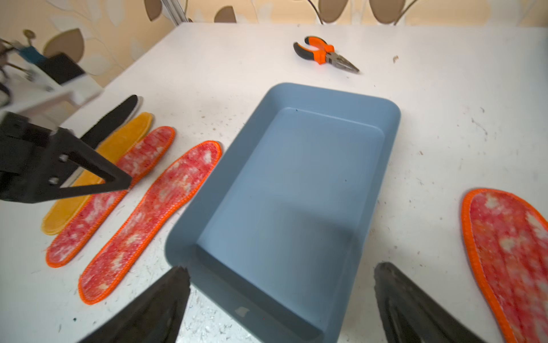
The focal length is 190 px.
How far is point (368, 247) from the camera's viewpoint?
20.0cm

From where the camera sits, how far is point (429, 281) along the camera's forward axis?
0.177m

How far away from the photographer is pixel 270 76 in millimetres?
389

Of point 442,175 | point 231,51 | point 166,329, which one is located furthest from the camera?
point 231,51

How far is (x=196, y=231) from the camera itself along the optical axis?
0.235 metres

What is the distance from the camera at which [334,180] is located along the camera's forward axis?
24.4 centimetres

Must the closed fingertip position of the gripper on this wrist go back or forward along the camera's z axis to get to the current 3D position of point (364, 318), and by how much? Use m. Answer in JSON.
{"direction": "forward", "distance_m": 0.078}

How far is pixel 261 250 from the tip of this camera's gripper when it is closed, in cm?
12.8

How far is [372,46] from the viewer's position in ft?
1.239

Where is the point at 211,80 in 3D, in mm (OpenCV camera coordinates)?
(-147, -181, 425)

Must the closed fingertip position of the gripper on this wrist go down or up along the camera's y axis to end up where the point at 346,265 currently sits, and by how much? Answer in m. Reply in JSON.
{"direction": "down", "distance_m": 0.042}

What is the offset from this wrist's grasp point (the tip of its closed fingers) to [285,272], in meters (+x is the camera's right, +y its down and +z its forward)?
(0.008, 0.051, 0.106)

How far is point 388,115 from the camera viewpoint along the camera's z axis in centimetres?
25.0

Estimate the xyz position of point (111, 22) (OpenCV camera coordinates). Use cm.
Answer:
(-48.0, -39.0, 55.0)

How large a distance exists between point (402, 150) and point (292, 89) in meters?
0.174

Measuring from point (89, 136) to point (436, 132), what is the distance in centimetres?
63.3

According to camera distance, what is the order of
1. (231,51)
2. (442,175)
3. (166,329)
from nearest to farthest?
(166,329) < (442,175) < (231,51)

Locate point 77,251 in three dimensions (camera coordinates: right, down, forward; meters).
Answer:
(-0.283, 0.109, 0.269)

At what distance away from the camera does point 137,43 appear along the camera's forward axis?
618 millimetres

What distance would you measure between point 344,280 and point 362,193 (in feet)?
0.305

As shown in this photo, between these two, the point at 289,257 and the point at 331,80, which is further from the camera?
the point at 331,80

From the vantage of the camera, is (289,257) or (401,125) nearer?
(289,257)

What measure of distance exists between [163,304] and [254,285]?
5.41 inches

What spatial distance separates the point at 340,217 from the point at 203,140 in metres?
0.250

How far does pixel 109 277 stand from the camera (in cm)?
23.6

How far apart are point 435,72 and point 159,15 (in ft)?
2.659

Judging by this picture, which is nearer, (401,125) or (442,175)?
(442,175)
